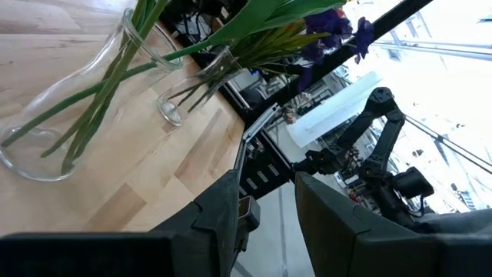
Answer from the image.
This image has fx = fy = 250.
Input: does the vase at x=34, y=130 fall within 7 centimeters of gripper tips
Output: No
